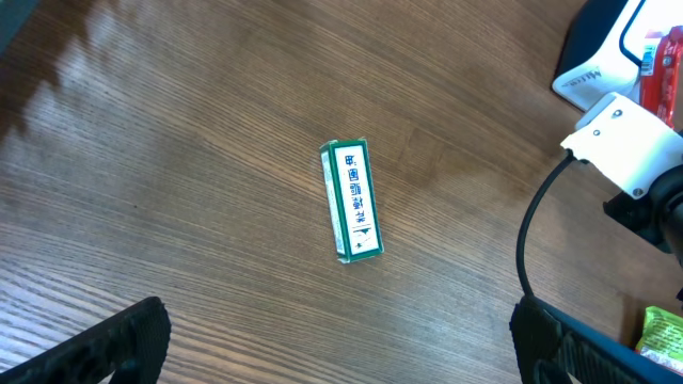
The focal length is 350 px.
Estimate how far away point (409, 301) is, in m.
0.316
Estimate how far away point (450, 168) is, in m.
0.336
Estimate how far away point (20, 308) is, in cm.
22.3
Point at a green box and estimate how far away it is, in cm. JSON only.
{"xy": [345, 158], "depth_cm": 27.0}
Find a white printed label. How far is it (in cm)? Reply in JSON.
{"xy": [354, 181], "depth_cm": 27.2}
